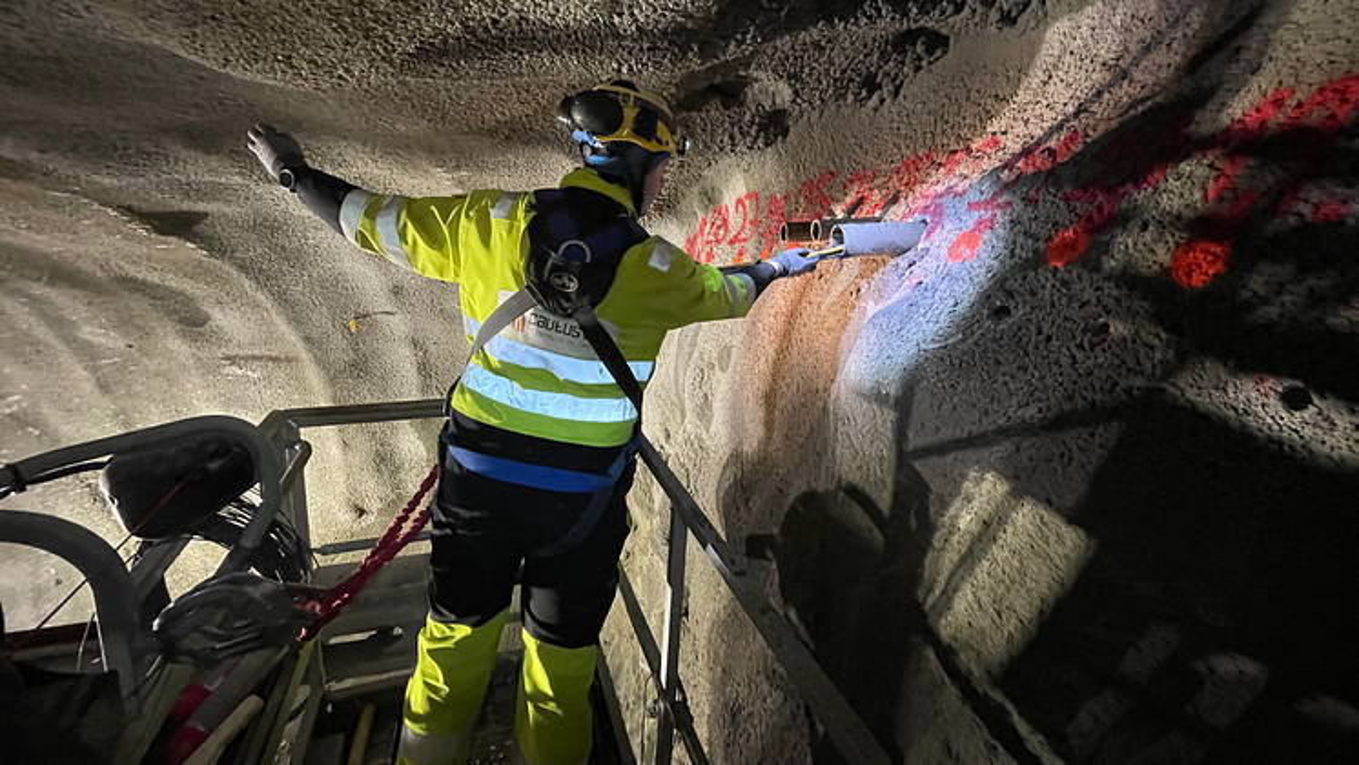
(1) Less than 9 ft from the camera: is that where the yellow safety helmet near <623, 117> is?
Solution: Yes.
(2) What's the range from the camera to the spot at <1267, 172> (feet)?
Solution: Relative to the camera, the spot at <1267, 172> sits at a depth of 3.3 ft.
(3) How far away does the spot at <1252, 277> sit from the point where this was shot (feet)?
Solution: The z-distance from the camera to the spot at <1252, 277> is 3.3 ft.
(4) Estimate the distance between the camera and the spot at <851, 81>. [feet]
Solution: Looking through the camera, the spot at <851, 81> is about 5.9 ft away.
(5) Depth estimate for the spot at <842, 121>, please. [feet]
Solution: The spot at <842, 121> lies at roughly 6.1 ft from the camera.
